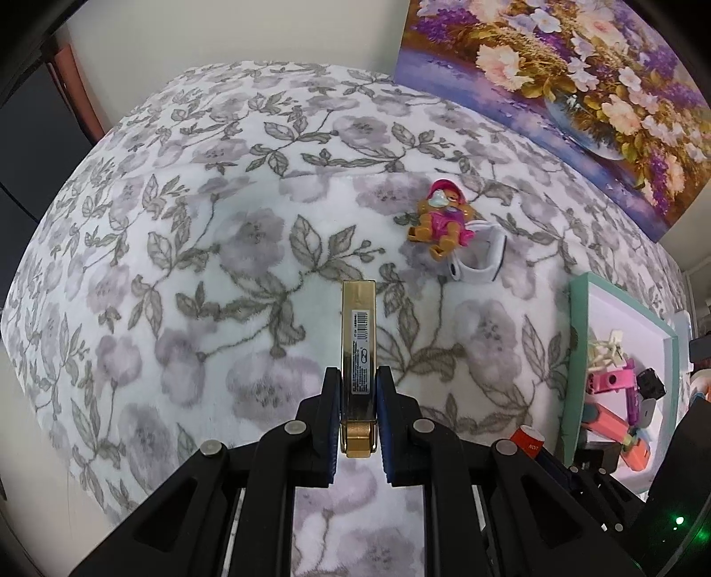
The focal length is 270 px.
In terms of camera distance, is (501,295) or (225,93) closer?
(501,295)

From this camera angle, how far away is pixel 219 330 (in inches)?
7.45

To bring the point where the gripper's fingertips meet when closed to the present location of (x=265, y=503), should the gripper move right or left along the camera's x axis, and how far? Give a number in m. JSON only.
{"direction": "left", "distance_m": 0.019}

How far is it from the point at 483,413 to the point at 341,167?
10.07 inches

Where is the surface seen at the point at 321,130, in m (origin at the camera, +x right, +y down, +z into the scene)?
(-0.038, -0.202, 0.268)

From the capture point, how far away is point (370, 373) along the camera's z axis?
11.2cm

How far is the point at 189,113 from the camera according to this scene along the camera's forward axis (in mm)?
285

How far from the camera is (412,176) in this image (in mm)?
232

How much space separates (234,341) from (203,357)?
2.9cm

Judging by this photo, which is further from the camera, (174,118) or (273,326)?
(174,118)

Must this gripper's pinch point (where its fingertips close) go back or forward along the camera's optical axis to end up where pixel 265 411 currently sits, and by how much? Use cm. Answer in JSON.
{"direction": "forward", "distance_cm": 4.3}

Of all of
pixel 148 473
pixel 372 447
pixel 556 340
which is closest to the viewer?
pixel 372 447

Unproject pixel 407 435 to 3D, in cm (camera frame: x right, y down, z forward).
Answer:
(1.6, 4.0, 7.6)

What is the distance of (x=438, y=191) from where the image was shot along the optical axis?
0.20 m

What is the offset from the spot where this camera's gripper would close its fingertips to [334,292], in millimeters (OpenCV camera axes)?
(-15, -44, 74)

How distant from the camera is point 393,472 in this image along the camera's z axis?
6.4 centimetres

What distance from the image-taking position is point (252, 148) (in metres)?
0.25

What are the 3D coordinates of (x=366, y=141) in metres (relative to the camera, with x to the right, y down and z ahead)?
(0.013, -0.182, 0.264)

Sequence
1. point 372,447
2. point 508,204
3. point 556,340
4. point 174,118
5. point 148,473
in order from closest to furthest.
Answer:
point 372,447 → point 148,473 → point 556,340 → point 508,204 → point 174,118

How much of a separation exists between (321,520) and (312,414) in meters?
0.13

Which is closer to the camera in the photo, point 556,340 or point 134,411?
point 134,411

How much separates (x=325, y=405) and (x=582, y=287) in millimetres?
262

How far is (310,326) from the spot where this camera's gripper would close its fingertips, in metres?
0.07

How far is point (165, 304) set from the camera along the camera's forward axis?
0.629 feet

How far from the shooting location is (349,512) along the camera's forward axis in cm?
15.2

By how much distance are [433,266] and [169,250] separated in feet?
0.78

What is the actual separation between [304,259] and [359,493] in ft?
0.60
